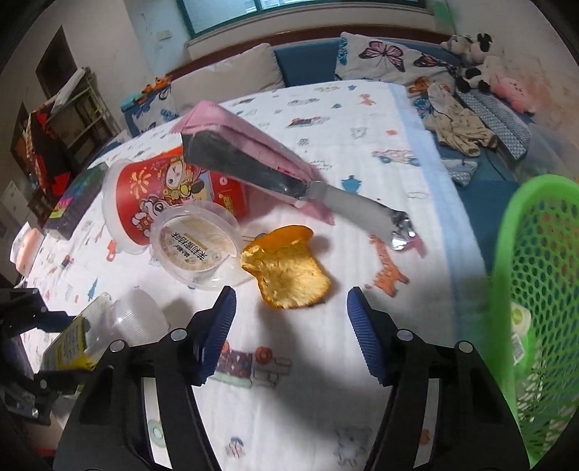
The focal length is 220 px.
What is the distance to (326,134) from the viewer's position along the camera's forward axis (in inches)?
9.56

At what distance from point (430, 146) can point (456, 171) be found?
0.49m

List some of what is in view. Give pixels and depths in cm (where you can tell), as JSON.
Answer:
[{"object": "printed tablecloth", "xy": [326, 380], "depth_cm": 10.2}, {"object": "pink foil packet", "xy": [253, 156], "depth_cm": 13.0}, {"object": "black box", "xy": [72, 196]}, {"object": "green mesh basket", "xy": [536, 290]}, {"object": "crumpled gold wrapper", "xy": [286, 272], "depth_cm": 12.9}]

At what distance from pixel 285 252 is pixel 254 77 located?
1054 millimetres

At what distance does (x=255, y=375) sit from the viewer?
111 millimetres

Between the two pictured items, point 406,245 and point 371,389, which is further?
point 406,245

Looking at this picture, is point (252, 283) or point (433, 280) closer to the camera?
point (433, 280)

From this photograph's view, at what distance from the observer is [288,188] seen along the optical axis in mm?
141

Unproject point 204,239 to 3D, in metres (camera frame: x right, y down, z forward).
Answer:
(-0.053, 0.003, 0.130)

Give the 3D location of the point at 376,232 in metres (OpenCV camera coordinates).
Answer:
(0.054, -0.001, 0.135)

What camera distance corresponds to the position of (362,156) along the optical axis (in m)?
0.20

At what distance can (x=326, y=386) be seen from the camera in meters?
0.10

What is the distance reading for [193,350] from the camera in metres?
0.07

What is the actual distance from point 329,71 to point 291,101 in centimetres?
77.7

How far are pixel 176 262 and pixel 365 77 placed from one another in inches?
40.21

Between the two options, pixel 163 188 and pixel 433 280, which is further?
pixel 163 188

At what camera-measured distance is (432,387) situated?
0.271 feet

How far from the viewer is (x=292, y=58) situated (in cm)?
84.6
